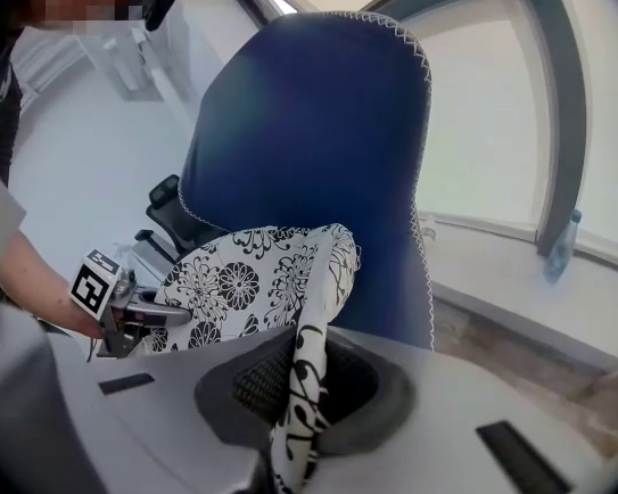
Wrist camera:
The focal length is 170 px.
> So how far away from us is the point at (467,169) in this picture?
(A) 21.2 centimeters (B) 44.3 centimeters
(B)
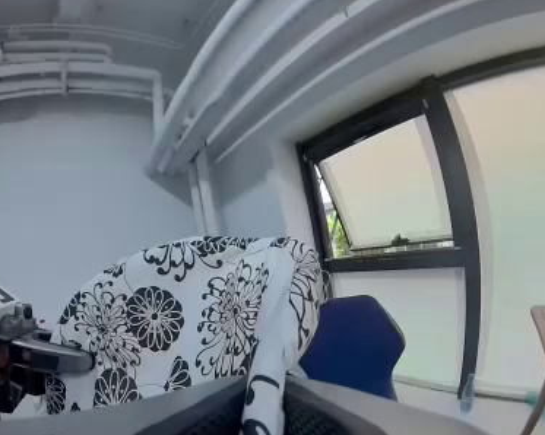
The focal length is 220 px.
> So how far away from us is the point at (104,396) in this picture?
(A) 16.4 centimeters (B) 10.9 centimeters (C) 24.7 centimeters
(A)
